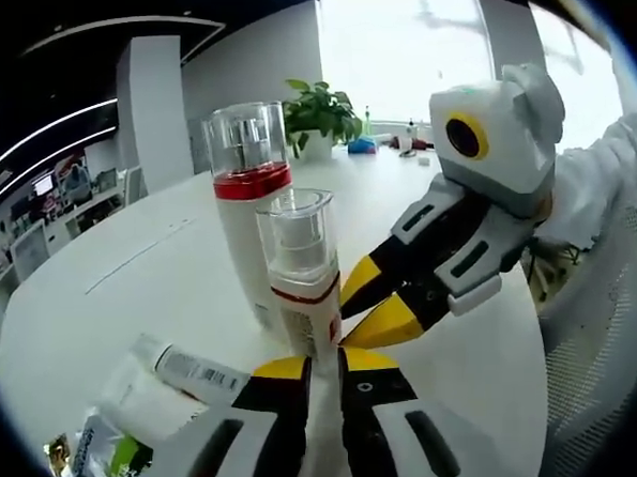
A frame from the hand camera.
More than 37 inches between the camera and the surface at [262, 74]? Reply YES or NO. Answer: YES
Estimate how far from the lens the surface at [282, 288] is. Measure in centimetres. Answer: 9.9 centimetres from the camera.
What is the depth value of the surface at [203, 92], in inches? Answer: It's about 104.3 inches away.
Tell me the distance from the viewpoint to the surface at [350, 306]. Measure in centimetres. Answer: 14.2 centimetres.
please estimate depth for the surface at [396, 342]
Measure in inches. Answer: The surface at [396, 342] sits about 4.3 inches away.
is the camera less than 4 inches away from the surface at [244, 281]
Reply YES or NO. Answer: NO
